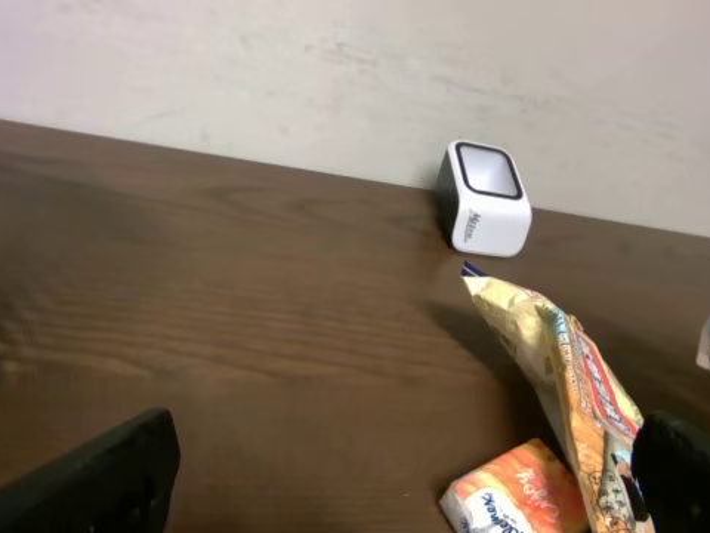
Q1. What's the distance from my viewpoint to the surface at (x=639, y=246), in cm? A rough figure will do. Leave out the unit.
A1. 65

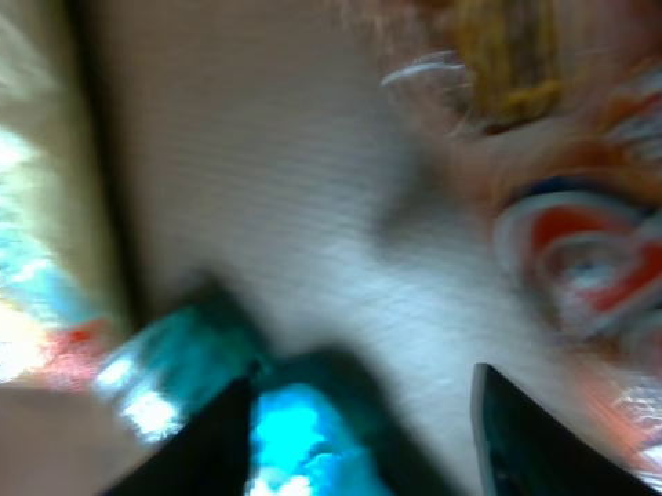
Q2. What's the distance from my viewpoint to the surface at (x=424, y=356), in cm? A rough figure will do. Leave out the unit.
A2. 13

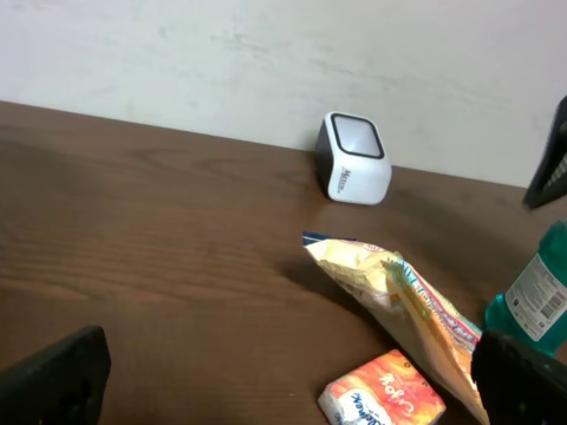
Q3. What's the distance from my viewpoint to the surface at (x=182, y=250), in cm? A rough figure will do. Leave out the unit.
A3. 37

